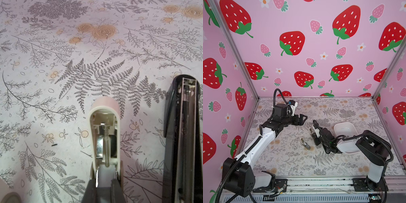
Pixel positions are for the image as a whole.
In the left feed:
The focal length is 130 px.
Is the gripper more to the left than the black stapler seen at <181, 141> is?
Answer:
yes
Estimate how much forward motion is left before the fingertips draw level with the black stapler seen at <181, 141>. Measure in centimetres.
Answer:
approx. 2.7 centimetres
